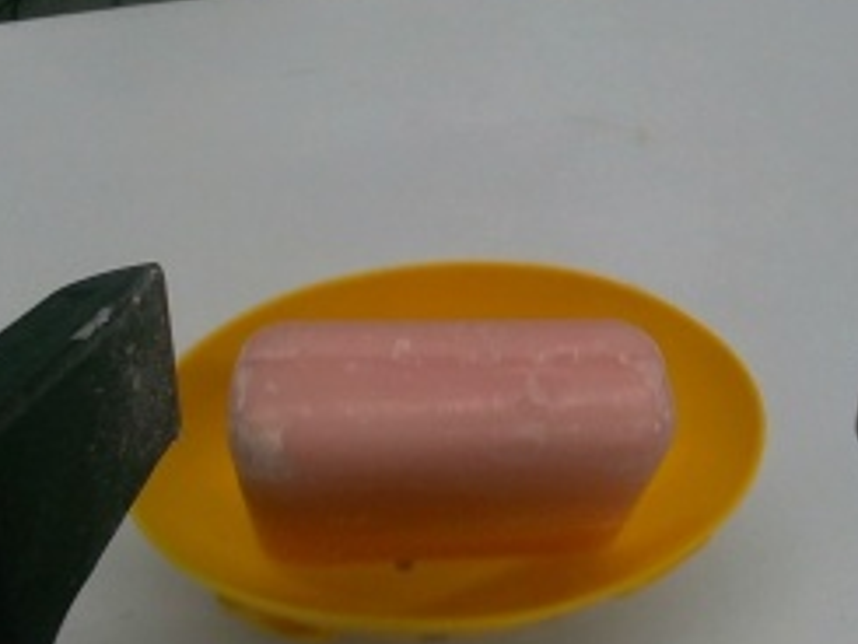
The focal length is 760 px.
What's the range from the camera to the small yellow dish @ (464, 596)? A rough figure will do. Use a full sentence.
The depth of the small yellow dish @ (464, 596) is 15 centimetres.
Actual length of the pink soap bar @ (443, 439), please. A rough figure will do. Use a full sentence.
The physical length of the pink soap bar @ (443, 439) comes to roughly 7 centimetres.
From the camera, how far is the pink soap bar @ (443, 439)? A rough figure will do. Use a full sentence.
The pink soap bar @ (443, 439) has a depth from the camera of 13 centimetres.
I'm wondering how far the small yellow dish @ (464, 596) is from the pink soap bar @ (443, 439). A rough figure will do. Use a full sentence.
The segment joining the pink soap bar @ (443, 439) and the small yellow dish @ (464, 596) has a length of 5 centimetres.
